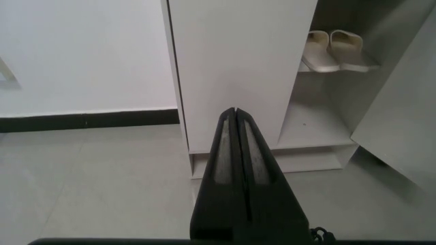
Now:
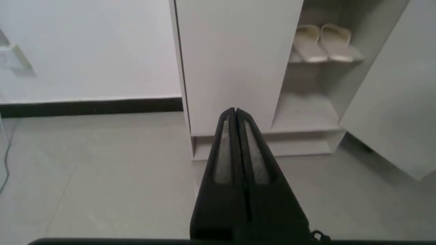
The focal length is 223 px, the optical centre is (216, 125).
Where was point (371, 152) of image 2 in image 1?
[386, 167]
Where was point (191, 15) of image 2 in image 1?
[186, 22]
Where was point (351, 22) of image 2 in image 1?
[362, 28]
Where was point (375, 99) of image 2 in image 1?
[393, 113]
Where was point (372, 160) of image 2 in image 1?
[386, 176]
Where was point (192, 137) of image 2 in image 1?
[190, 154]
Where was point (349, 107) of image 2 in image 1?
[363, 121]
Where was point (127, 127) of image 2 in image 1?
[121, 142]
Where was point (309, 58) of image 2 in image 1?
[319, 67]
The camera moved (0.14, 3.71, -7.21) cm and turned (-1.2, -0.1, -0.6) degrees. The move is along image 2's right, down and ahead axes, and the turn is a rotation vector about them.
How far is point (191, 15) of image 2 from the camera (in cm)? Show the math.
In image 1: (186, 22)
Lens distortion: small
With the camera's turn undone = (186, 22) rotated by (1.2, 0.1, 0.6) degrees = (187, 16)
Parallax in x = 187 - 191 = -4 px, too small to triangulate
Depth by eye ~ 49.0 cm
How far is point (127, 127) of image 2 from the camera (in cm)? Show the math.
In image 1: (121, 142)
Lens distortion: small
With the camera's turn undone = (121, 142) rotated by (1.2, 0.1, 0.6) degrees = (121, 136)
Parallax in y = 136 - 127 = 9 px, too small to triangulate
Depth by eye ~ 102.1 cm
